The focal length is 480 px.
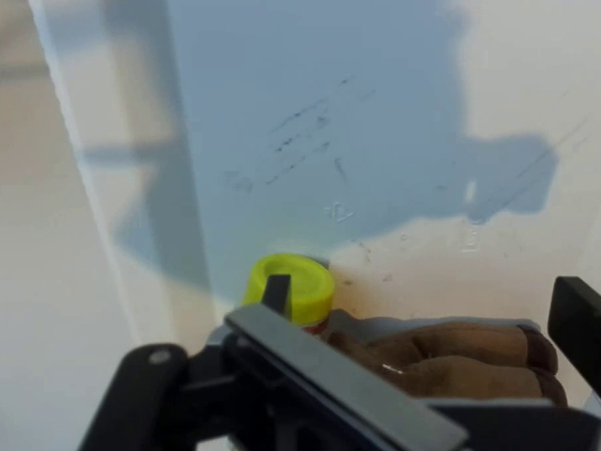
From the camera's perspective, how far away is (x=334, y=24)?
6.87 inches

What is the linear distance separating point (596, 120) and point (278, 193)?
140 millimetres

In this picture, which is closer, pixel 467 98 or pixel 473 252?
pixel 467 98

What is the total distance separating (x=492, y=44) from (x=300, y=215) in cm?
10.5

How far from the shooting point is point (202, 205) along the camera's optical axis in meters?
0.215

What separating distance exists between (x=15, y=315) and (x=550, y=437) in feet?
1.586

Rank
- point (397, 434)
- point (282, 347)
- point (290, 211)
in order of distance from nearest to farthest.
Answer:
point (397, 434) → point (282, 347) → point (290, 211)

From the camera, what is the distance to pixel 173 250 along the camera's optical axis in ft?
0.736

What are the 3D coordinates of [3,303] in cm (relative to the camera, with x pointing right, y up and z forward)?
(-26.3, -7.0, 45.0)

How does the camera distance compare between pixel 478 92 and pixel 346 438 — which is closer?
pixel 346 438

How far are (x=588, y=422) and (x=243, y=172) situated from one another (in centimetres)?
15.5

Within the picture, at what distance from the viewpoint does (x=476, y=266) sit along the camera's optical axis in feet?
0.797

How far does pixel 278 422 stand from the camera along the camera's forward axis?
0.097 metres

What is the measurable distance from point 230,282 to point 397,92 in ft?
0.396

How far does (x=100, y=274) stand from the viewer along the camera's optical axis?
43.1cm

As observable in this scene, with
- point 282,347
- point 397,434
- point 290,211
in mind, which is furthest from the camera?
point 290,211

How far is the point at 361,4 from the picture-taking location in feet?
0.561

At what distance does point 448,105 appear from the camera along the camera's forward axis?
7.61 inches

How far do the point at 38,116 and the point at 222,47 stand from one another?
0.229 m

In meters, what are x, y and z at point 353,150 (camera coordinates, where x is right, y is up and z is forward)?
(0.022, 0.032, 0.202)

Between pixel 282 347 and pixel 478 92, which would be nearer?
pixel 282 347

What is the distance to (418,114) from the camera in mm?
195

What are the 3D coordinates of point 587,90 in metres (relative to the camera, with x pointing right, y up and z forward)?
(0.117, 0.055, 0.191)
